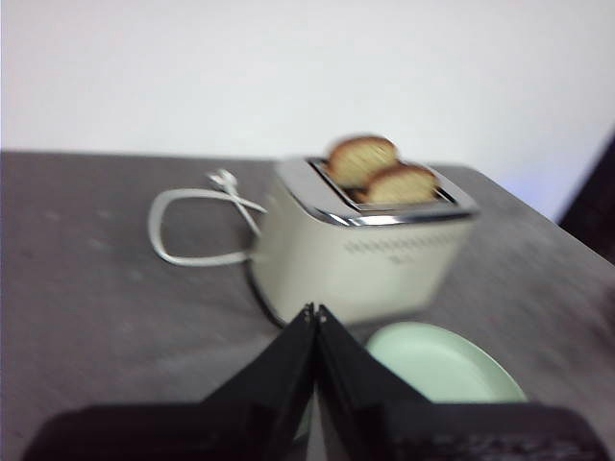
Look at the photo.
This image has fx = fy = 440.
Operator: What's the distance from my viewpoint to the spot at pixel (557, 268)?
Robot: Somewhere near 33.8in.
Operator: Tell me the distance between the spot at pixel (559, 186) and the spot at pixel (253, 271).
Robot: That's roughly 57.5in.
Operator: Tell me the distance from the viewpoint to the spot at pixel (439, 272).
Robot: It's 22.1in away.
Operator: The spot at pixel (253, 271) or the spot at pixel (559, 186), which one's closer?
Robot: The spot at pixel (253, 271), by the look of it.
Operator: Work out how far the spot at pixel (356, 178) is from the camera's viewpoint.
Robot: The spot at pixel (356, 178) sits about 20.8in away.
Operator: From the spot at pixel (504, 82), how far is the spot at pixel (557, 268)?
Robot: 21.1in or so.
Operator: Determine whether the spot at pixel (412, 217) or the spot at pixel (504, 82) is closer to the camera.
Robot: The spot at pixel (412, 217) sits closer.
